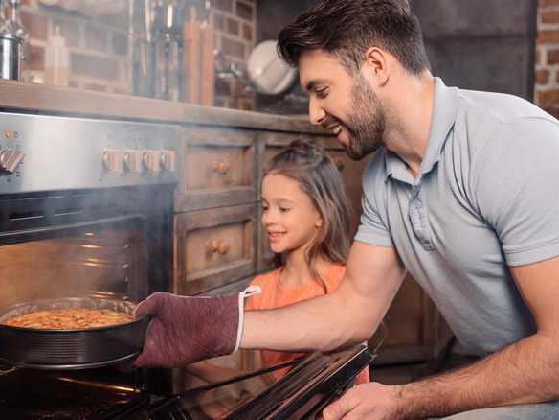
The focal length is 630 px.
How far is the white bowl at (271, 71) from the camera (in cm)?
279.3
